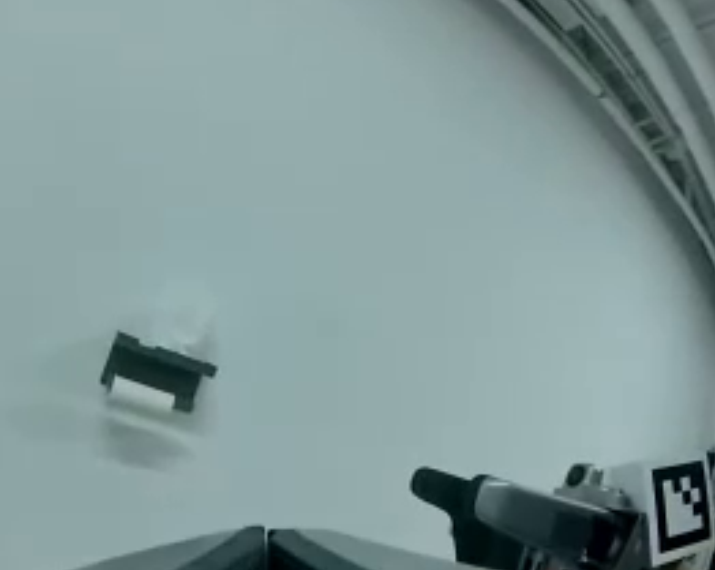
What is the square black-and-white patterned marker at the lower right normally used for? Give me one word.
Tracking

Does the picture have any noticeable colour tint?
Yes, a cool grey-green tint.

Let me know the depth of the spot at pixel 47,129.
Roughly 578 mm

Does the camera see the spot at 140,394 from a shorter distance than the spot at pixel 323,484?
Yes

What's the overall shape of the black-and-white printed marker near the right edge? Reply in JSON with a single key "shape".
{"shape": "square"}

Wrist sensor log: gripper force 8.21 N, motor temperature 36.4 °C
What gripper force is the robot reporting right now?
The gripper force reads 8.21 N.

